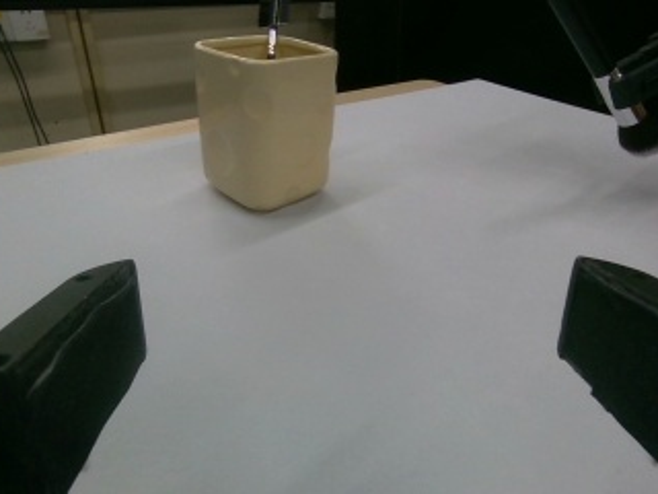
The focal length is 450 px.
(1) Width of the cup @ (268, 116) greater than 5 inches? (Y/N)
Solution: N
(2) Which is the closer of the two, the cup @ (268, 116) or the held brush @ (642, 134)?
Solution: That's the cup.
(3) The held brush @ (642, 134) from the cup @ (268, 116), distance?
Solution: roughly 29.3 centimetres
